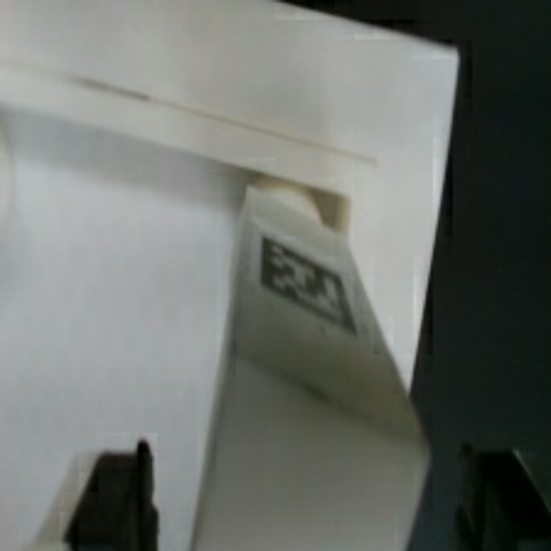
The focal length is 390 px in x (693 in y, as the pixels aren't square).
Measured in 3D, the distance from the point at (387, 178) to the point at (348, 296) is 0.038 metres.
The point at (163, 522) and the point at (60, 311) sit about 0.064 metres from each other.
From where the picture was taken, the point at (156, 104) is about 0.112 metres away.
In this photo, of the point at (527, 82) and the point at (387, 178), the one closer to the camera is the point at (387, 178).
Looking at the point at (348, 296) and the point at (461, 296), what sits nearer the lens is the point at (348, 296).
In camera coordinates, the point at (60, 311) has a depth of 0.149 metres.
